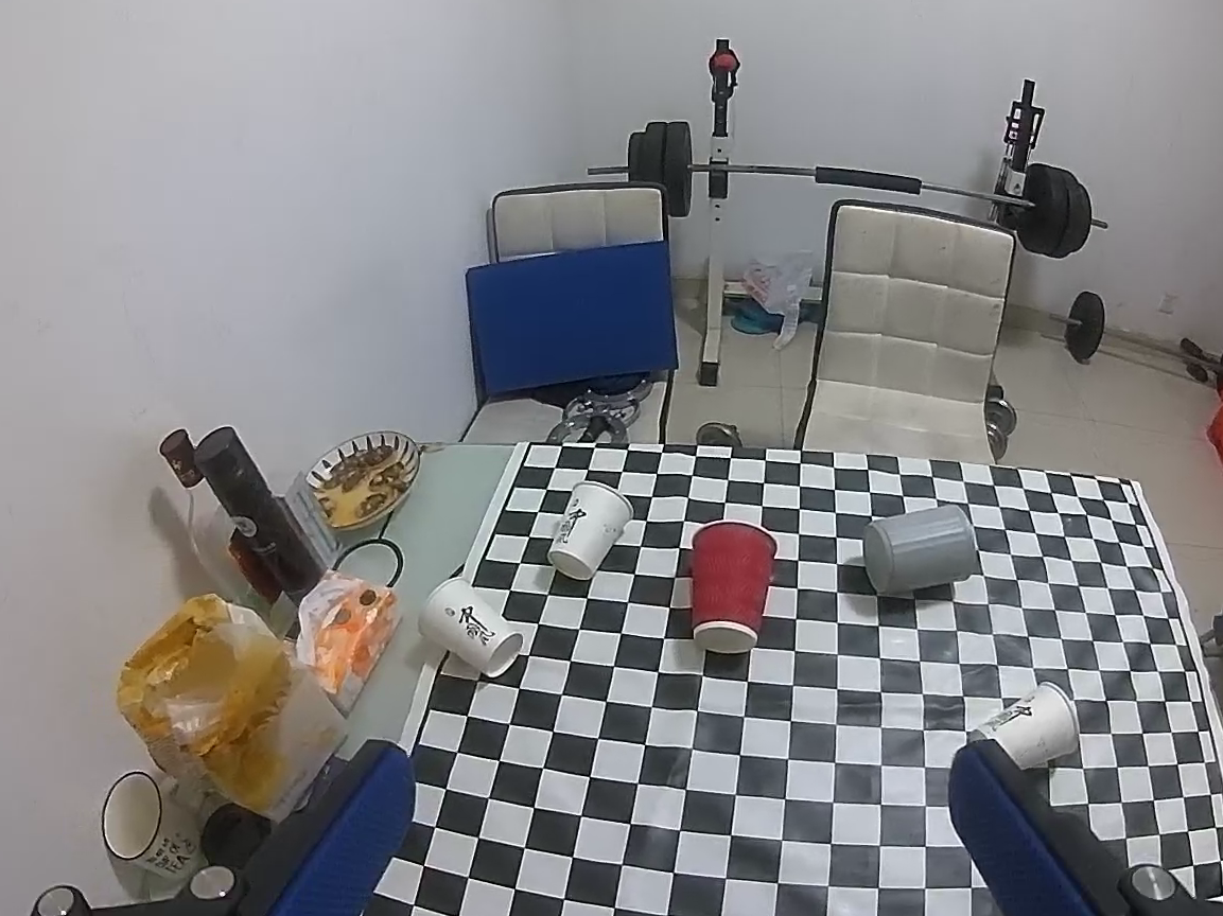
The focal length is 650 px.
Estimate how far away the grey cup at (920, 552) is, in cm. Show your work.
True size ≈ 8.1 cm
Opposite edges: (911, 511), (928, 587)
Size in the image = √((928 − 911)² + (587 − 511)²) = 78 px
Depth = focal length × true size / size in the image = 650 × 8.1 / 78 = 67.5 cm
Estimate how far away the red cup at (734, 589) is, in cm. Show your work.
True size ≈ 13.1 cm
Opposite edges: (734, 522), (734, 653)
Size in the image = 653 − 522 = 131 px
Depth = focal length × true size / size in the image = 650 × 13.1 / 131 = 65.0 cm
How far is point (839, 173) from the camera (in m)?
1.772
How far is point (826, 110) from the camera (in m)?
1.839
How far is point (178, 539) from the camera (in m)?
0.572
